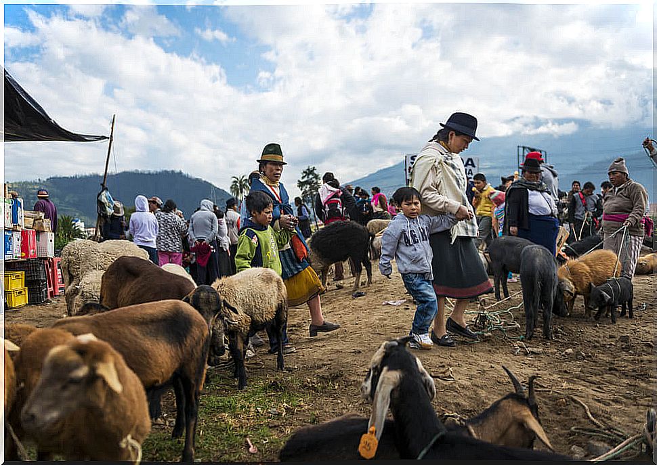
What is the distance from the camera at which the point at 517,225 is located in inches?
264

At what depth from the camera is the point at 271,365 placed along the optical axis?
4980mm

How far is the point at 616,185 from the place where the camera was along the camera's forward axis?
7.49 metres

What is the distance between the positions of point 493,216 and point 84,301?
843cm

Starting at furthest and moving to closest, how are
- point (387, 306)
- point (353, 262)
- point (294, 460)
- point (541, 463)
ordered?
point (353, 262) > point (387, 306) > point (294, 460) > point (541, 463)

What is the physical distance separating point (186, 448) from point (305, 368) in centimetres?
208

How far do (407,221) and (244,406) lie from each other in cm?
240

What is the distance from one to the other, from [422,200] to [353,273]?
526 centimetres

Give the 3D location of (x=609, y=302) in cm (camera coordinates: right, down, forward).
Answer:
(384, 96, 659)

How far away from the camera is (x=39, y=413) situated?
1682 mm

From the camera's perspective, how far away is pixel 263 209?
5000mm

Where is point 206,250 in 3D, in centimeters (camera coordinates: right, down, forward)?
(-225, 34, 888)

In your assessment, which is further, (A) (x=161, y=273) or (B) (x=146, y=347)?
(A) (x=161, y=273)

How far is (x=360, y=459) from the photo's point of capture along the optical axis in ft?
8.18

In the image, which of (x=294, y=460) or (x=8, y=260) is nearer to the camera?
(x=294, y=460)

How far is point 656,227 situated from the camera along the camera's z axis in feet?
16.4

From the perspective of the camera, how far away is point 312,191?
4553 cm

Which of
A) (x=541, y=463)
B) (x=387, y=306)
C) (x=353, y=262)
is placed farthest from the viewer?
(x=353, y=262)

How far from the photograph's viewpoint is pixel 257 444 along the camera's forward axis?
126 inches

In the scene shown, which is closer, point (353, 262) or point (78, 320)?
point (78, 320)

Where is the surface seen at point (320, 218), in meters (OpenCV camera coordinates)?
(-0.20, -0.34, 11.53)

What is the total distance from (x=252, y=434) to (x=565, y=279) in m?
5.22

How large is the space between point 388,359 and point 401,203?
8.56 ft
